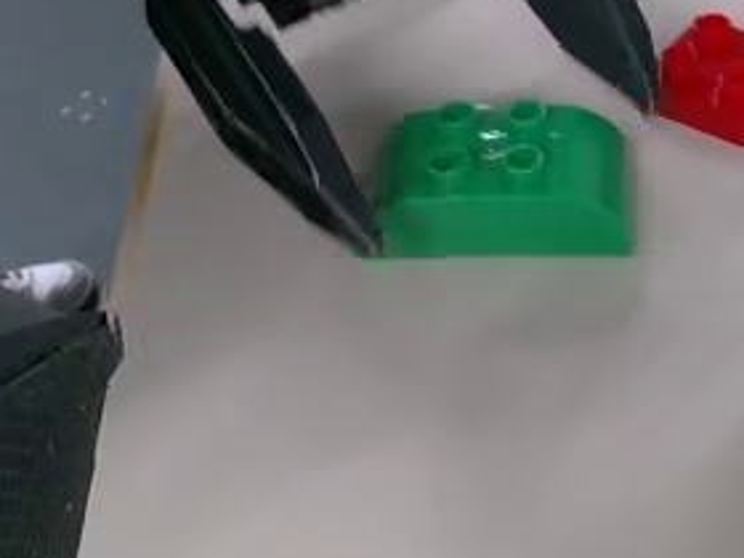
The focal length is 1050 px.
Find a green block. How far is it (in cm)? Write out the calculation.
Location: (527, 179)
Opposite edges: (378, 179), (627, 175)
Size in the image = sqrt((627 - 378)^2 + (179 - 175)^2) = 249 px
Real size ≈ 5.7 cm
Depth = focal length * real size / size in the image = 1050 * 5.7 / 249 = 24.0 cm
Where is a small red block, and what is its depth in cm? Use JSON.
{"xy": [726, 78], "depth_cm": 25.1}
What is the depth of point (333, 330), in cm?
24.2
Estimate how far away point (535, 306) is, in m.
0.24
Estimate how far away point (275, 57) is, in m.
0.22
